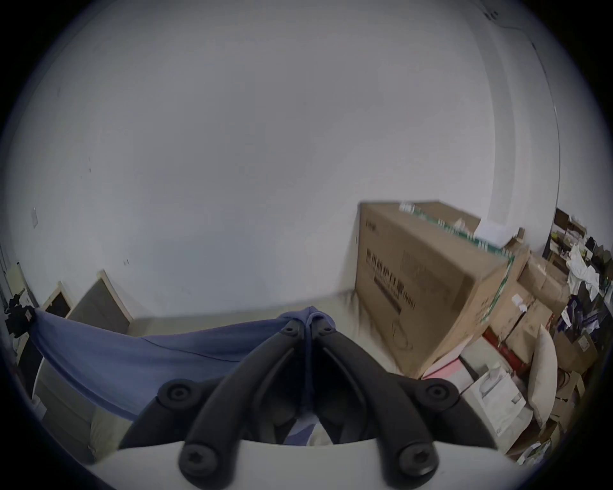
please estimate depth for the point at (219, 130)
A rough figure will do.
=> 21 inches
How far are the point at (257, 124) and the point at (219, 130) from each other? A rough figure will do.
=> 6 inches
Where along the depth axis is the point at (207, 190), counting from the camera? A rough figure will do.
=> 25 inches
For this image, determine the depth of the point at (256, 266). A rough figure will do.
=> 32 inches
